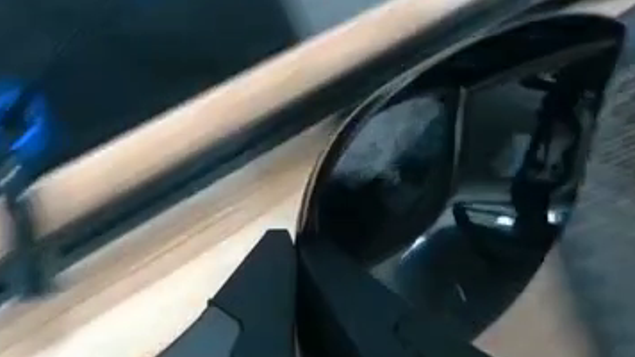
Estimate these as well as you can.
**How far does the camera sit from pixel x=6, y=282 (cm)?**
28.3 cm.

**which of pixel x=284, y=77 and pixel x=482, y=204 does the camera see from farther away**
Pixel x=284, y=77.

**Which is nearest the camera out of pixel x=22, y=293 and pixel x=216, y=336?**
Pixel x=216, y=336.

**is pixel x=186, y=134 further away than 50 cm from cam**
No.

